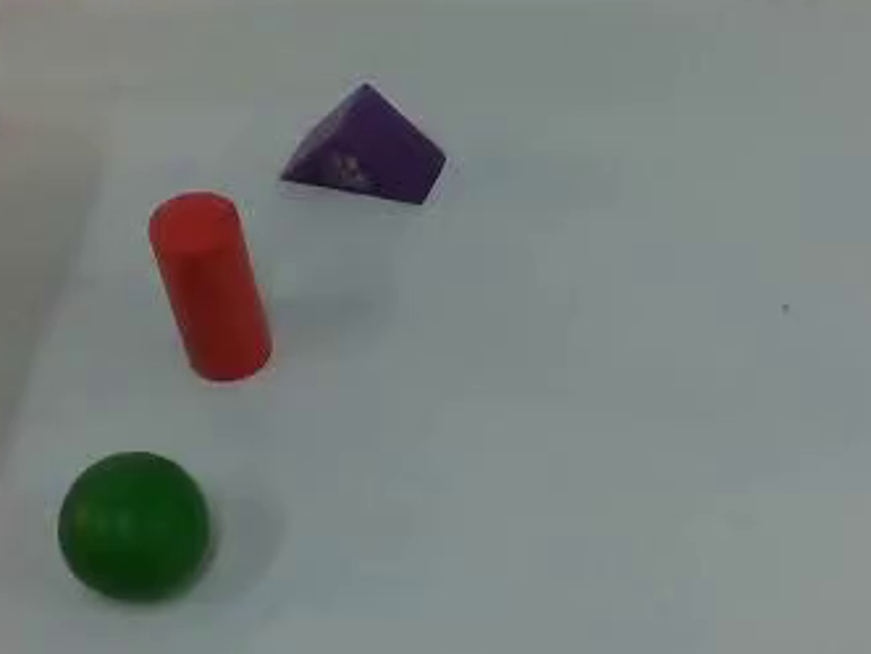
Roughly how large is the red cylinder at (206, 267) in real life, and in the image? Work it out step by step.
True size ~ 6.4 cm
Endpoints: (185, 196), (239, 377)
Size in pixels = sqrt((239 - 185)**2 + (377 - 196)**2) = 189 px
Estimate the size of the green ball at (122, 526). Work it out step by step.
True size ~ 4.3 cm
Endpoints: (59, 526), (208, 526)
Size in pixels = 208 - 59 = 149 px
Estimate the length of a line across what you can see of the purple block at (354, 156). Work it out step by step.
True size ~ 4.2 cm
Endpoints: (318, 124), (403, 201)
Size in pixels = sqrt((403 - 318)**2 + (201 - 124)**2) = 115 px
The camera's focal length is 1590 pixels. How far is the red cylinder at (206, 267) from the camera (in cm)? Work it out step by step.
Depth = focal length * true size / size in pixels = 1590 * 6.4 / 189 = 53.8 cm
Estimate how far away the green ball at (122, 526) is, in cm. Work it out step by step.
Depth = focal length * true size / size in pixels = 1590 * 4.3 / 149 = 45.9 cm
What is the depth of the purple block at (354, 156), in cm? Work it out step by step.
Depth = focal length * true size / size in pixels = 1590 * 4.2 / 115 = 58.1 cm
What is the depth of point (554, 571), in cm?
48.1
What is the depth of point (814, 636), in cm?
45.8
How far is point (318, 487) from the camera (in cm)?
51.1
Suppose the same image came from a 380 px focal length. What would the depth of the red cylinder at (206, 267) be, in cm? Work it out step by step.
Depth = focal length * true size / size in pixels = 380 * 6.4 / 189 = 12.9 cm
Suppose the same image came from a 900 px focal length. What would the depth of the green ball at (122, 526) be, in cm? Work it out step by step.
Depth = focal length * true size / size in pixels = 900 * 4.3 / 149 = 26.0 cm
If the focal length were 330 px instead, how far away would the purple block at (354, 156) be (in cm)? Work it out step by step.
Depth = focal length * true size / size in pixels = 330 * 4.2 / 115 = 12.1 cm
